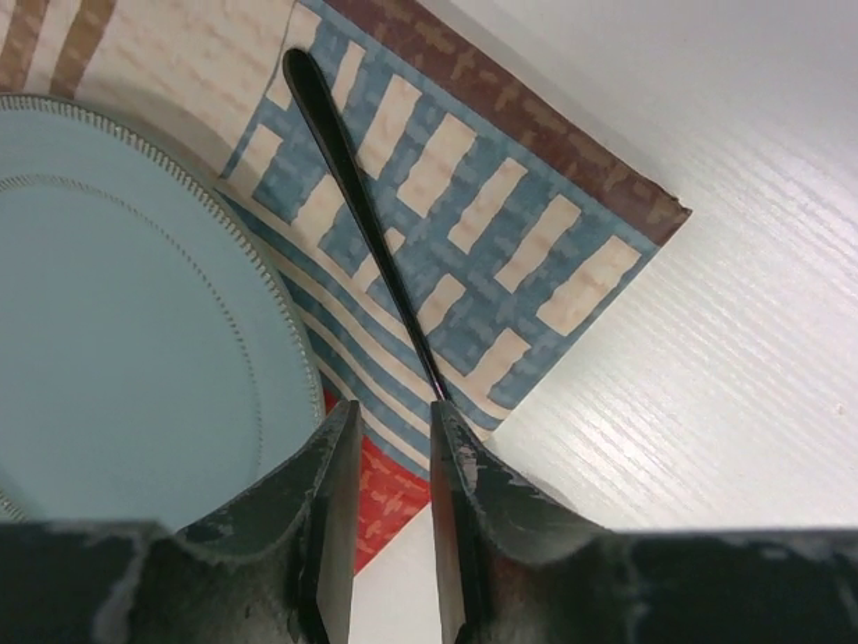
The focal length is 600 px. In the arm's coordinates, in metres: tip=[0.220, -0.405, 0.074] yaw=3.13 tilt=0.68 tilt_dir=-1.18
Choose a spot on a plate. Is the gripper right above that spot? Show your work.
Plate: pixel (91, 372)
Going straight down, the gripper lands at: (441, 354)
Gap right in the picture ≈ -0.146 m
Gap up in the picture ≈ -0.021 m
Picture right, in the arm's axes = (cos(yaw), sin(yaw)) = (cos(3.13), sin(3.13)) = (-1.000, 0.012)
Picture up, in the arm's axes = (-sin(yaw), cos(yaw)) = (-0.012, -1.000)
Move = gap right × picture right + gap up × picture up = -0.146 × (-1.000, 0.012) + (-0.021) × (-0.012, -1.000) = (0.146, 0.019) m
New position = tip + move = (0.220, -0.405) + (0.146, 0.019) = (0.366, -0.386) m
Distance to move = √(0.146² + 0.019²) = 0.147 m
Lined up (within 0.02 m)? 0.147 ≥ 0.02, so no
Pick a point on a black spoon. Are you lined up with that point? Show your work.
Black spoon: pixel (300, 70)
Going straight down, the gripper lands at: (441, 354)
Gap right in the picture ≈ -0.046 m
Gap up in the picture ≈ 0.087 m
Picture right, in the arm's axes = (cos(yaw), sin(yaw)) = (cos(3.13), sin(3.13)) = (-1.000, 0.012)
Picture up, in the arm's axes = (-sin(yaw), cos(yaw)) = (-0.012, -1.000)
Move = gap right × picture right + gap up × picture up = -0.046 × (-1.000, 0.012) + 0.087 × (-0.012, -1.000) = (0.045, -0.088) m
New position = tip + move = (0.220, -0.405) + (0.045, -0.088) = (0.265, -0.493) m
Distance to move = √(0.045² + (-0.088)²) = 0.099 m
Lined up (within 0.02 m)? 0.099 ≥ 0.02, so no
